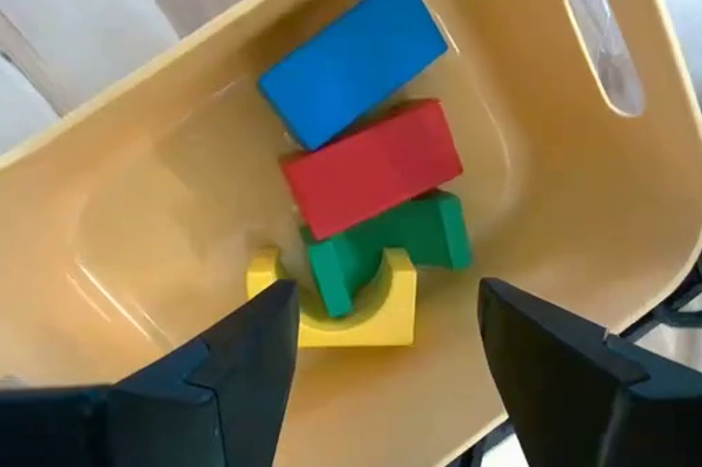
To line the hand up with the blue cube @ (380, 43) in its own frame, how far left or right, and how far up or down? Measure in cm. Left: 0.2 centimetres / up: 5.8 centimetres
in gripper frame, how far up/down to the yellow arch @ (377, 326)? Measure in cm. Down: 4.1 centimetres
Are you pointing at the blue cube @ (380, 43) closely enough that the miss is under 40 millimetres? No
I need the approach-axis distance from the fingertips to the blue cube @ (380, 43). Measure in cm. ~4.8 centimetres
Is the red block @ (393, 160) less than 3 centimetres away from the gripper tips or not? No
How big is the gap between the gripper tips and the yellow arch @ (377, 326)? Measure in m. ~0.062 metres
